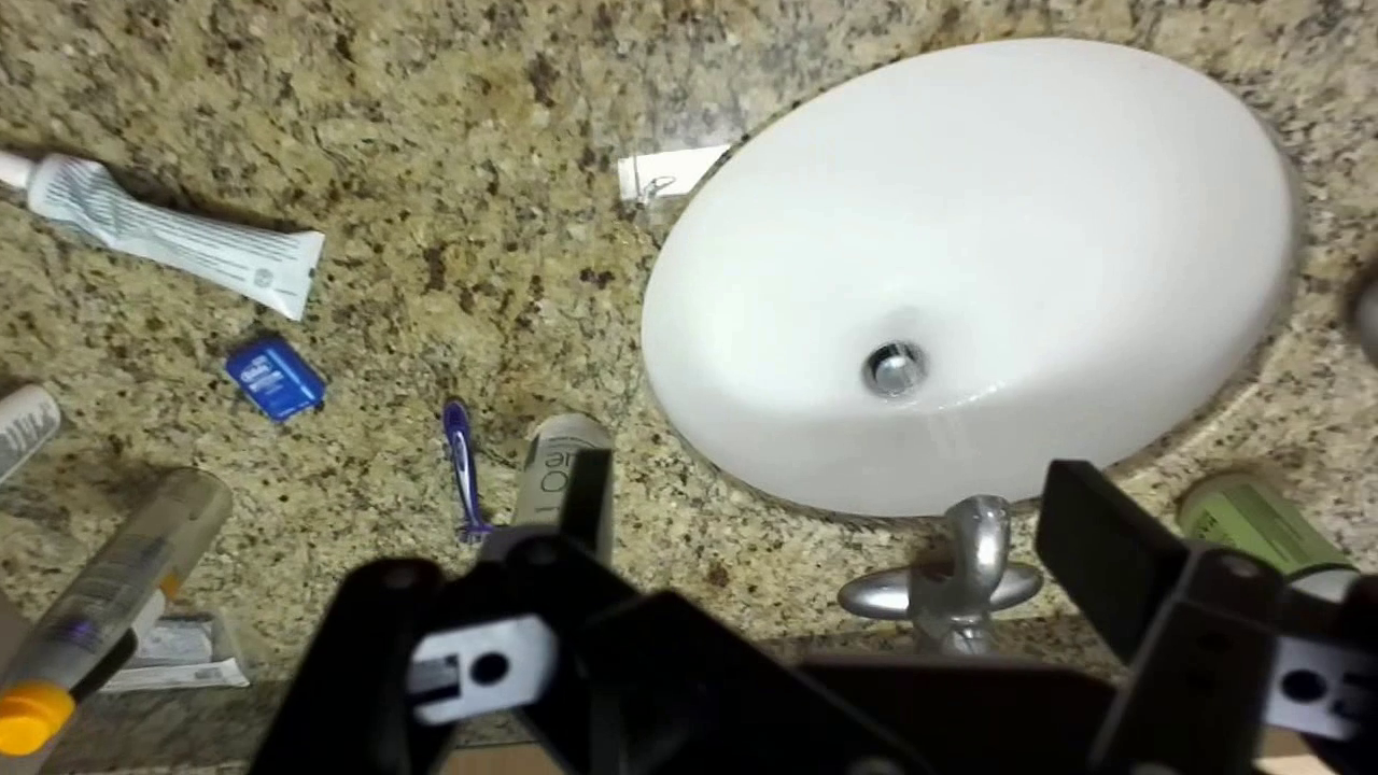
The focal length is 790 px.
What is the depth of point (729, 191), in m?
0.471
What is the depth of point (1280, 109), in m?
0.441
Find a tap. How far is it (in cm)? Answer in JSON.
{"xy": [944, 593], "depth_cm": 56.9}
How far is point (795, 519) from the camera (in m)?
0.596
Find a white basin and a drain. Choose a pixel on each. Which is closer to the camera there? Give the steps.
White basin: at (1016, 208), depth ~ 48.7 cm
Drain: at (891, 369), depth ~ 56.8 cm
Comparison: 48.7 < 56.8
Closer to the camera: white basin
